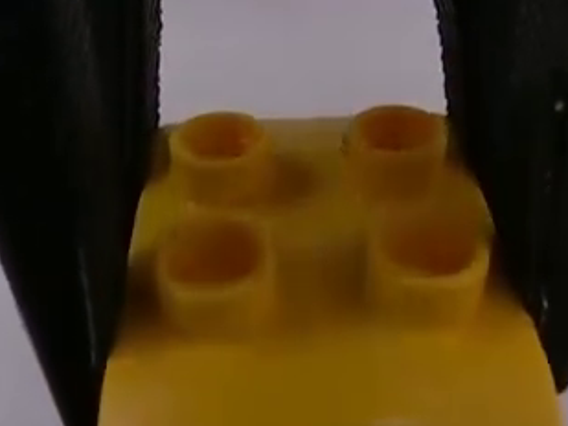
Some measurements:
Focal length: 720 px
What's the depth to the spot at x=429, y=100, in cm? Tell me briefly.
Relative to the camera, the spot at x=429, y=100 sits at a depth of 19.7cm.
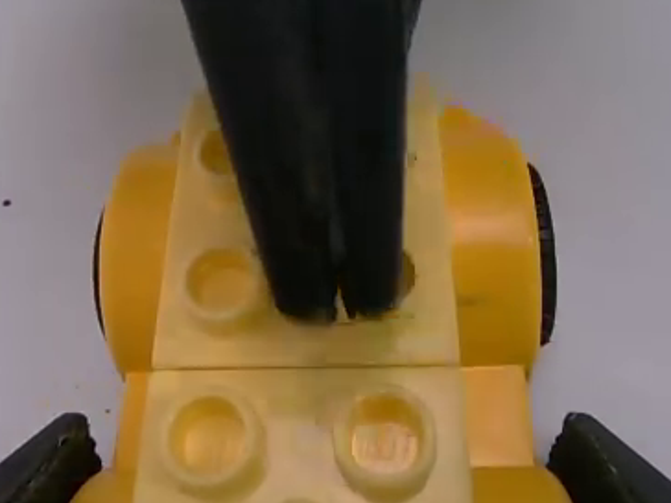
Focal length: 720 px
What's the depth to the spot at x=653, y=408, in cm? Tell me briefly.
Relative to the camera, the spot at x=653, y=408 sits at a depth of 10.7cm.
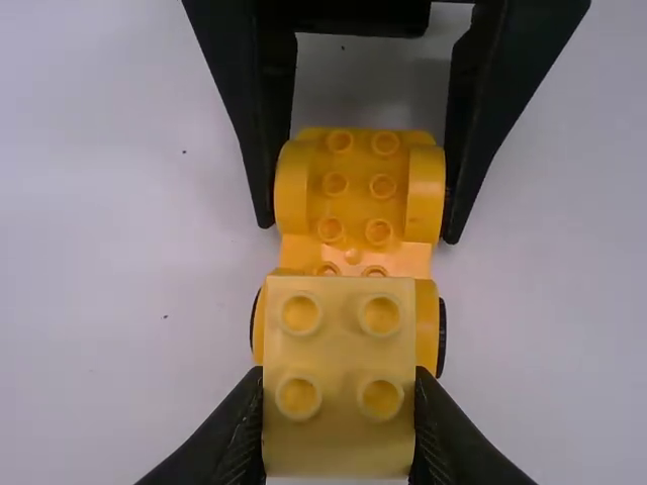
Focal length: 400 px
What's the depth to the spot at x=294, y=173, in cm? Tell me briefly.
Relative to the camera, the spot at x=294, y=173 sits at a depth of 12.6cm.
